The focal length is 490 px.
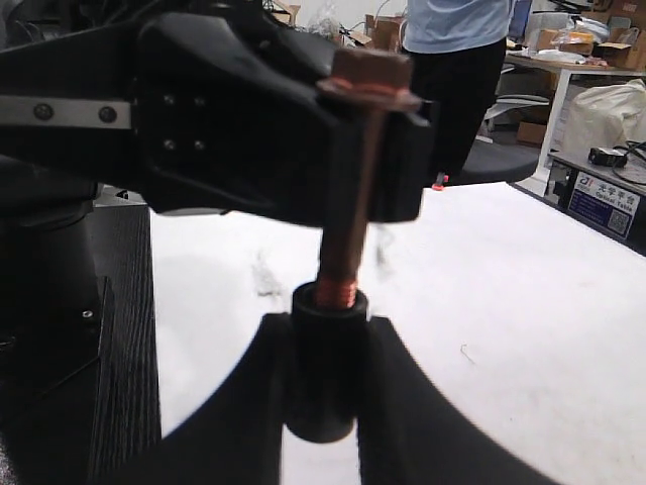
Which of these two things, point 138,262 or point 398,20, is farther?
point 398,20

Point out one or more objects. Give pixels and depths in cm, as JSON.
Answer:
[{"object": "desk", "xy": [551, 67], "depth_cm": 323.1}, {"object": "office chair", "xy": [500, 162], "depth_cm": 208.3}, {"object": "white sack", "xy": [606, 116], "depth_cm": 306.0}]

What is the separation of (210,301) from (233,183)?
0.390m

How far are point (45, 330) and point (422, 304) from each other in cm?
33.3

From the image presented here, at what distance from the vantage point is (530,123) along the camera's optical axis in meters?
3.695

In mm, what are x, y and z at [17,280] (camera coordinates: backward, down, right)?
(-381, 46, -239)

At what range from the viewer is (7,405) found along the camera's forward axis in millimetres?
336

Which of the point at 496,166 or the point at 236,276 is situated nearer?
the point at 236,276

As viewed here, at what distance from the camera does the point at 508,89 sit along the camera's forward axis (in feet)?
12.054

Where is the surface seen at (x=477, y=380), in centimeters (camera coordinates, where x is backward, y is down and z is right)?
(-39.5, 12.7, 11.8)

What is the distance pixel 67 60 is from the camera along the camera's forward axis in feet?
0.412

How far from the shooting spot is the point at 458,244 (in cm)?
62.8

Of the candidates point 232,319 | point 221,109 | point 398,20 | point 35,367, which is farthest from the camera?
point 398,20

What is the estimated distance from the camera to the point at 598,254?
0.629m

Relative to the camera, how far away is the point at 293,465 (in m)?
0.311

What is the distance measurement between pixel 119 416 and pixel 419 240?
1.324 ft

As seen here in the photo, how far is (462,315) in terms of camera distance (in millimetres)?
479

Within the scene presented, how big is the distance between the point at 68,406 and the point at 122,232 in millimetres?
291
